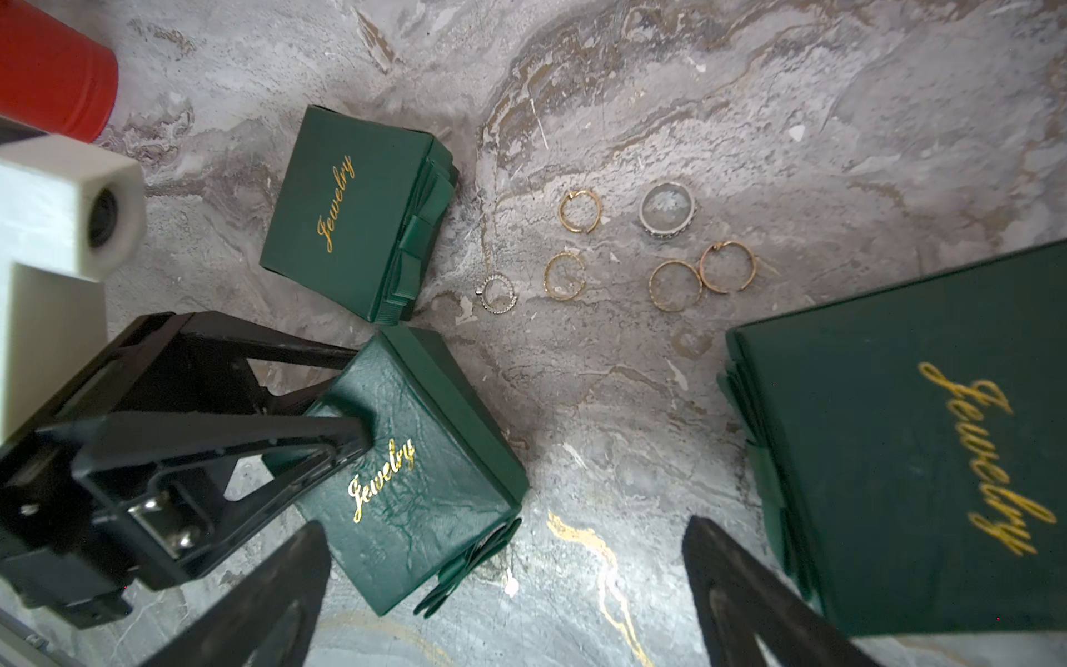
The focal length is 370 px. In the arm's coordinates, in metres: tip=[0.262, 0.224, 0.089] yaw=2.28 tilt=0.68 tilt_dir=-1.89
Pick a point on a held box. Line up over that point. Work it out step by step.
Held box: at (415, 479)
Spot straight below the gripper: (582, 470)
Error right in the image ≈ -0.057 m
Error up in the image ≈ 0.001 m
Image right, in the arm's axes = (cos(yaw), sin(yaw)) = (cos(2.28), sin(2.28)) = (-0.651, 0.759)
Image up, in the arm's axes = (-sin(yaw), cos(yaw)) = (-0.759, -0.651)
Move = error right · image right + error up · image up = -0.057 · (-0.651, 0.759) + 0.001 · (-0.759, -0.651) = (0.036, -0.044) m
New position = tip + move = (0.262, 0.224) + (0.036, -0.044) = (0.298, 0.180) m
Length of the move = √(0.036² + (-0.044)²) = 0.057 m
Already lined up (within 0.02 m)? 0.057 ≥ 0.02, so no
